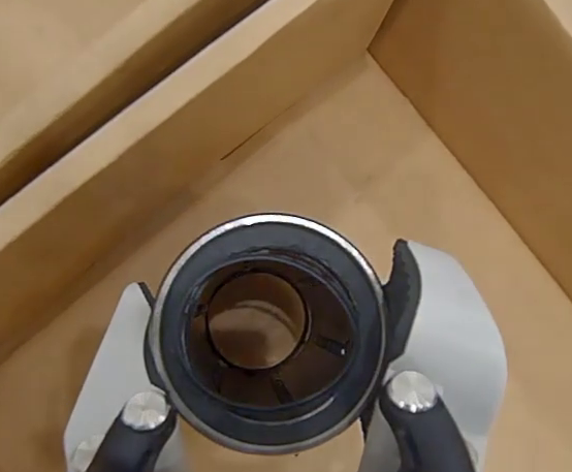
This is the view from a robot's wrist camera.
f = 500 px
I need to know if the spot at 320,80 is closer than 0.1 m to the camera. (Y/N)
N

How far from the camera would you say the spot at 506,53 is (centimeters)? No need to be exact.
Depth: 15 cm.

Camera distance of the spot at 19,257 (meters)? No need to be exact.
Depth: 0.12 m.

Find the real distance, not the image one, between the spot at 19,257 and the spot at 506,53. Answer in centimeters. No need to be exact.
It's about 15 cm.

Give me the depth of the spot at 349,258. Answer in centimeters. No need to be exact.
Close to 11 cm.

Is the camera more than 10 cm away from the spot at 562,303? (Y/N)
Y

